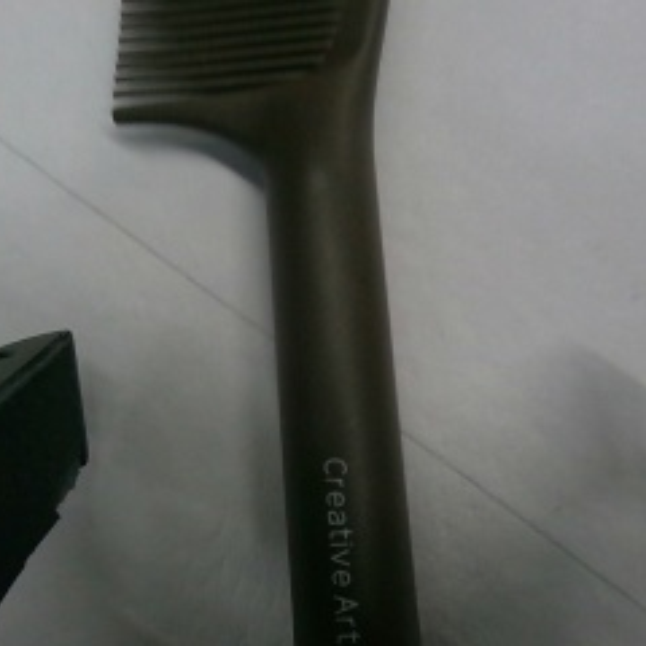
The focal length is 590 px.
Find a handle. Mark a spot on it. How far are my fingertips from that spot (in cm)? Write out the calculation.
Where the fingertips would meet: at (362, 367), depth ≈ 11.2 cm
Handle: at (348, 507), depth ≈ 8.8 cm
Forward = object depth - fingertip depth = 8.8 - 11.2 = -2.4 cm
Right of the fingertips ≈ -0.4 cm
Down from the fingertips ≈ 1.9 cm
Straight-line distance = √(forward² + right² + down²) = √((-2.4)² + (-0.4)² + 1.9²) = 3.1 cm
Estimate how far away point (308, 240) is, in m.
0.10
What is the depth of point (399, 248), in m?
0.11
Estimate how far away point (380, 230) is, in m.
0.10
